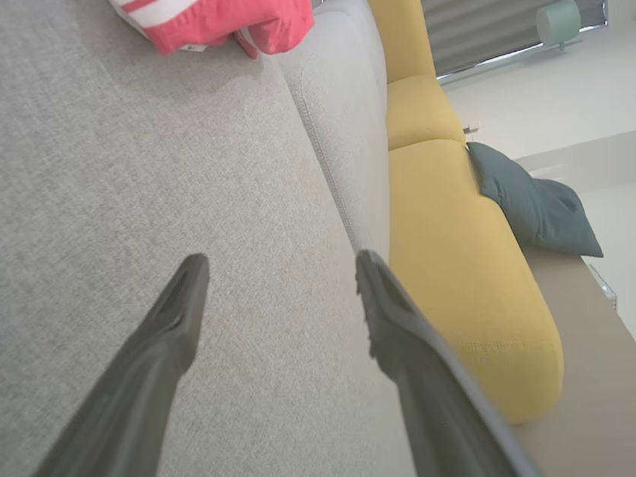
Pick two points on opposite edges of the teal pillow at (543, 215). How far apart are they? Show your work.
True size ≈ 43.6 cm
Edge pixels: (476, 181), (598, 243)
Apparent size = √((598 - 476)² + (243 - 181)²) = 137 px
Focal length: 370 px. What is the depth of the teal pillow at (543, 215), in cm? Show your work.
Depth = focal length × true size / apparent size = 370 × 43.6 / 137 = 117.8 cm
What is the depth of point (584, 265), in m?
1.146
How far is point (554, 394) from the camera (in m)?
0.771
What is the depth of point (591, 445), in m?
0.760
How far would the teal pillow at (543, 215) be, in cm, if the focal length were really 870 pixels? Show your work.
Depth = focal length × true size / apparent size = 870 × 43.6 / 137 = 276.9 cm
